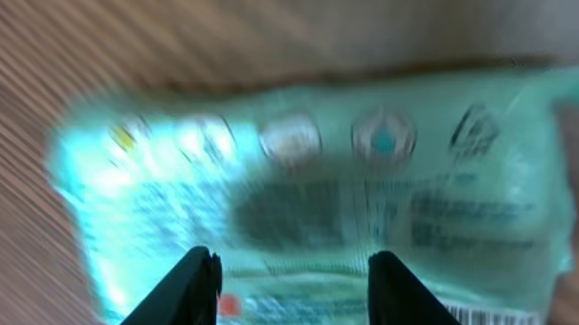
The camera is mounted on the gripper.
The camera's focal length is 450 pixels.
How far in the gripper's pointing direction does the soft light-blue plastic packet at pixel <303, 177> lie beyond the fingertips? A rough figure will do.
roughly 2 centimeters

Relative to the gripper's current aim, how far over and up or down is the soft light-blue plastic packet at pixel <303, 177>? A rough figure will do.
left 0 centimeters, up 1 centimeter

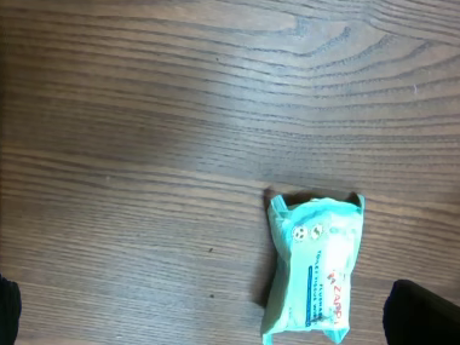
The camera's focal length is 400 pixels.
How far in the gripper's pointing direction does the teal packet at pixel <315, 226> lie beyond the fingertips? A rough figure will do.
roughly 16 centimeters

